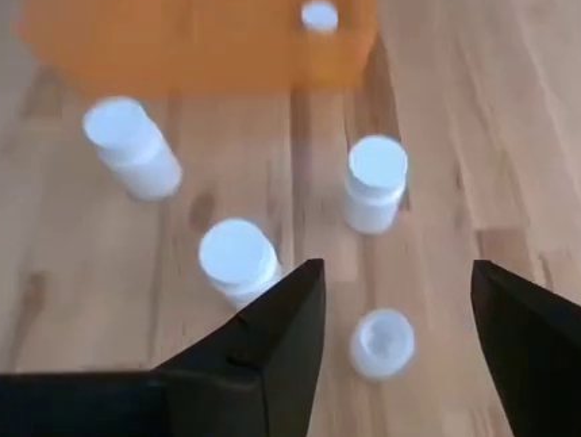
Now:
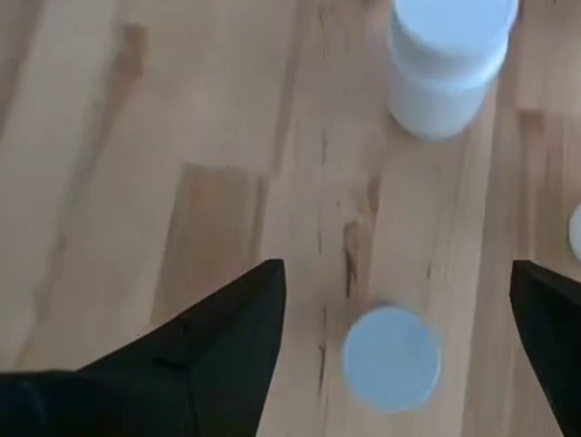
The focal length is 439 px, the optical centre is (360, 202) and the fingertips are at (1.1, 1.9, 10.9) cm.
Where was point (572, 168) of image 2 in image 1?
[345, 314]
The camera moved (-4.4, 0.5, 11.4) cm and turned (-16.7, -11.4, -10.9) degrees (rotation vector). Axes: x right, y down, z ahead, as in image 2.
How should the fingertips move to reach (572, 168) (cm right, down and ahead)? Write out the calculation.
Match in image 1: (345, 314)
Lens distortion: small
With the camera's turn undone = (345, 314) rotated by (16.7, 11.4, 10.9) degrees = (424, 188)
Shift in x = 424 - 572 = -148 px
Pixels from centre = 424 - 360 = 64 px
Depth = (focal length × move right - pixels from centre × move ahead) / shift = (439 × (-4.4) - 64 × 11.4) / (-148) = (-1931.6 - 729.6) / (-148) = -2661.2 / (-148) = 18.0 cm
Right of the camera = (x - centre x) × depth / focal length = (572 - 360) × 18.0 / 439 = 8.7 cm
Down from the camera = (y - centre y) × depth / focal length = (168 - 202) × 18.0 / 439 = -1.4 cm
Offset = (right, down, depth) - fingertips = (8.7, -1.4, 18.0) - (1.1, 1.9, 10.9) = (7.6, -3.3, 7.1) cm
If I closed now, would that point be between the fingertips? no
